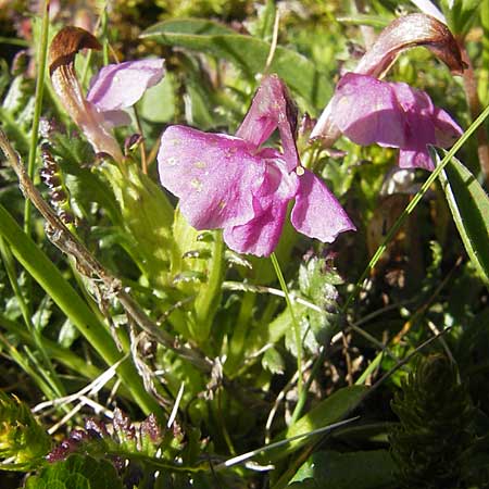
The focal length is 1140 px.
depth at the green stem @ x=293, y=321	11.0 centimetres.
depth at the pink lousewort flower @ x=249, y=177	9.8 centimetres.
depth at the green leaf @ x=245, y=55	13.9 centimetres.
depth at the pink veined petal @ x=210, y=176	9.7 centimetres.
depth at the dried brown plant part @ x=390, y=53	11.1 centimetres.
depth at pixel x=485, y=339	12.6 centimetres.
